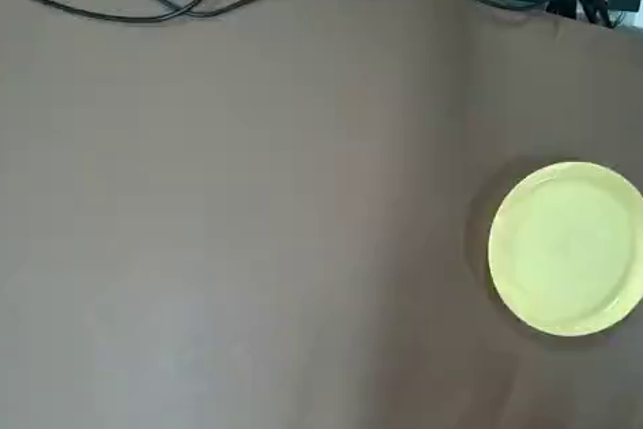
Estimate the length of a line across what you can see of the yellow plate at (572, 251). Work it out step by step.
Physical span ~ 18.6 cm
Opposite edges: (572, 162), (572, 335)
Apparent span = 335 - 162 = 173 px
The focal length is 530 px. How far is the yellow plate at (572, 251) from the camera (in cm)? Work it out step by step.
Depth = focal length * physical span / apparent span = 530 * 18.6 / 173 = 57.0 cm
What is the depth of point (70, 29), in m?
0.546
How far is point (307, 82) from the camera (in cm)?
55.9
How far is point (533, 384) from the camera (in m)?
0.588
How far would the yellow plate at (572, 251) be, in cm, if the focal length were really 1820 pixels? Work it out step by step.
Depth = focal length * physical span / apparent span = 1820 * 18.6 / 173 = 195.7 cm
